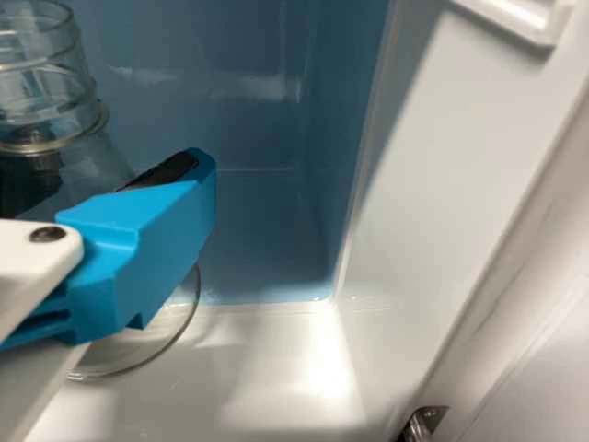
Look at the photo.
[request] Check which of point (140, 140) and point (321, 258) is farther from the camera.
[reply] Point (140, 140).
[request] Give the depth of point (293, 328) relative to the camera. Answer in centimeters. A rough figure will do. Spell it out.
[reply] Twenty-one centimetres.
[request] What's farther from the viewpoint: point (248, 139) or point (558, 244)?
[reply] Point (248, 139).
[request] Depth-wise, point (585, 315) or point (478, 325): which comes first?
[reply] Point (585, 315).
